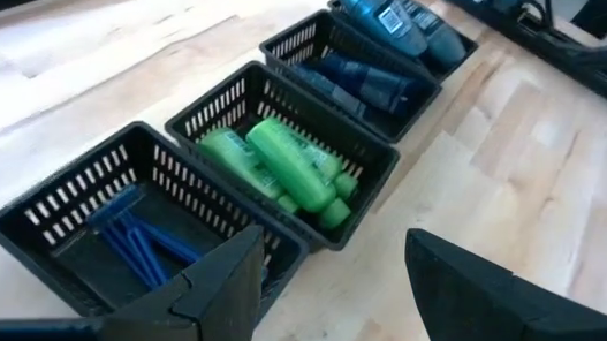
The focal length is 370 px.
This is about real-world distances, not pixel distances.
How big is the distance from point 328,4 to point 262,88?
0.149 m

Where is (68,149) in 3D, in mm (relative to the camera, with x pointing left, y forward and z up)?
(191, 301, 17)

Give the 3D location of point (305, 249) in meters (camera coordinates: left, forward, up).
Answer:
(-0.001, 0.245, -0.052)

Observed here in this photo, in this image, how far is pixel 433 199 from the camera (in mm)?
374

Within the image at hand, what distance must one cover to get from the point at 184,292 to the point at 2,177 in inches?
11.46

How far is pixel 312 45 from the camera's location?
42.4cm

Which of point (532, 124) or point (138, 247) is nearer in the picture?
point (138, 247)

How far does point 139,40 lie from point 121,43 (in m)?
0.018

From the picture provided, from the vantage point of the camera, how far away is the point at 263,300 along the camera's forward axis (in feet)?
0.738

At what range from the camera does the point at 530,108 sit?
1.677 feet

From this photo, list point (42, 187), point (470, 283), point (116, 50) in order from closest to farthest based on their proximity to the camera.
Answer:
point (470, 283)
point (42, 187)
point (116, 50)

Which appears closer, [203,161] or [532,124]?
[203,161]

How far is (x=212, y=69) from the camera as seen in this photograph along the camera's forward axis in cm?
39.4

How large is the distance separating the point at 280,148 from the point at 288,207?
0.047m

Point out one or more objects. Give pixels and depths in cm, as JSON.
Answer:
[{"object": "tube basket", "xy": [288, 45], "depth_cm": 38.2}, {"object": "end basket", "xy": [456, 50], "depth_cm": 42.0}, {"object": "shampoo basket", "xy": [373, 187], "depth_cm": 30.0}, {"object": "razor basket", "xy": [33, 214], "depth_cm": 23.3}]

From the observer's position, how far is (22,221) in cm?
22.8

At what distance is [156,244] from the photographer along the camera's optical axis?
0.899 ft

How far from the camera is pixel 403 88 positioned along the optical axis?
395 mm
